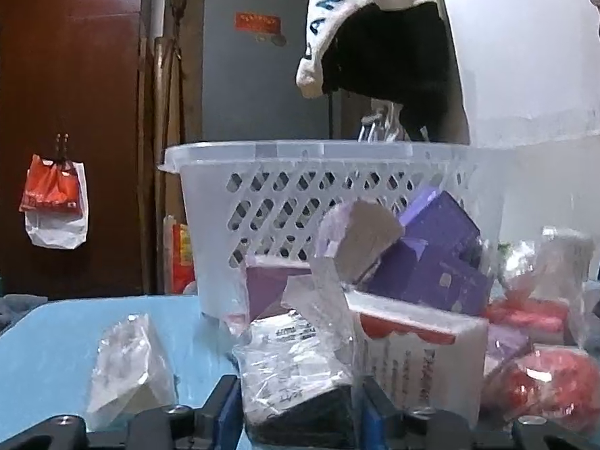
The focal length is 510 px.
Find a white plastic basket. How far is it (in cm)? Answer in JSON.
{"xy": [253, 197], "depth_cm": 34.9}
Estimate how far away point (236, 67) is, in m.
2.673
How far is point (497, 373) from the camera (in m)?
0.184
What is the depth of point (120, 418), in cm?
18.6
